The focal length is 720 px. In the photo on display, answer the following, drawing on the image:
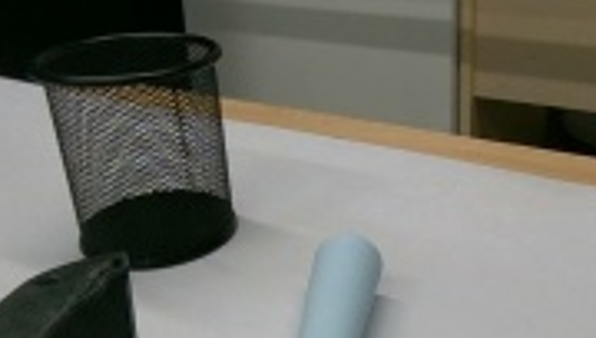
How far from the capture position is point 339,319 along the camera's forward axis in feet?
0.914

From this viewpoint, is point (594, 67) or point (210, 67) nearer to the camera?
point (210, 67)

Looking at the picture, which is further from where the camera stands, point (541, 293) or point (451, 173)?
point (451, 173)

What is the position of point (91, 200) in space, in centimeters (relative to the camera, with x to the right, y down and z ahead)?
(-9.9, 1.6, 36.5)

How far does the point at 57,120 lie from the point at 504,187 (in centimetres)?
24.7

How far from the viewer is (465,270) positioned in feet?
1.121

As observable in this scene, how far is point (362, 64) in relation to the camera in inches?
66.56

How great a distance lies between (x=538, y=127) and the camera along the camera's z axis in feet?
6.504

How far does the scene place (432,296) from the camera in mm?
322

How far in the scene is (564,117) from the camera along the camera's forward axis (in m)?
1.965

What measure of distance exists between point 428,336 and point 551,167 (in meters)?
0.250

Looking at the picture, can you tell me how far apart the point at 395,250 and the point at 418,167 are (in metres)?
0.110

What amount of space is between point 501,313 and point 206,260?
0.497 feet

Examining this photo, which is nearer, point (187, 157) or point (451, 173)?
point (187, 157)

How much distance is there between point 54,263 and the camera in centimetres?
38.2

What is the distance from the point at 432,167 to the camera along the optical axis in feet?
1.508

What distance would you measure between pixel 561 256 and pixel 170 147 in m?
0.198

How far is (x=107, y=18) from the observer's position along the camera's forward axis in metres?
1.581

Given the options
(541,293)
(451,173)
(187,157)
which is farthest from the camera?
(451,173)

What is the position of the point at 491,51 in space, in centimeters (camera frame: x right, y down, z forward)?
(41.8, -25.1, 153.0)

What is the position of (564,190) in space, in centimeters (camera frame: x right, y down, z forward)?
(15.9, 1.3, 41.3)

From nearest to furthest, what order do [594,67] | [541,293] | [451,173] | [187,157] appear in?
[541,293], [187,157], [451,173], [594,67]

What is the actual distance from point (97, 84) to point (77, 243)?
10.9cm
